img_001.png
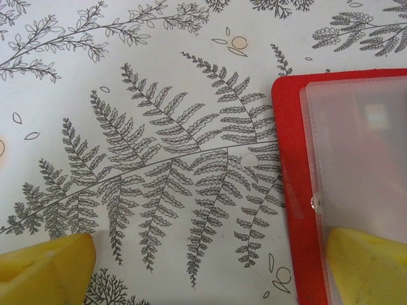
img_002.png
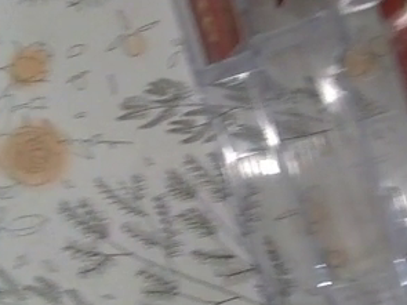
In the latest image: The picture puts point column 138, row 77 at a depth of 22.5 centimetres.
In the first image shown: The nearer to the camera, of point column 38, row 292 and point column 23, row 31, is point column 38, row 292.
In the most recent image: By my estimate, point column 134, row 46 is 22.4 centimetres from the camera.
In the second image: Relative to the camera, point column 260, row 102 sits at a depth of 21.3 centimetres.
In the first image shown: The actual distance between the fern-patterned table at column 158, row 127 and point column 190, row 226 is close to 4.5 centimetres.
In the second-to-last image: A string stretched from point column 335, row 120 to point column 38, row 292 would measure 11.9 centimetres.
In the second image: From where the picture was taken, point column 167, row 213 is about 22.5 centimetres away.
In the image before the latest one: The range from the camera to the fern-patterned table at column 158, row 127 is 11.1 centimetres.
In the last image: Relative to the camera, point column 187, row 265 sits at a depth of 22.4 centimetres.
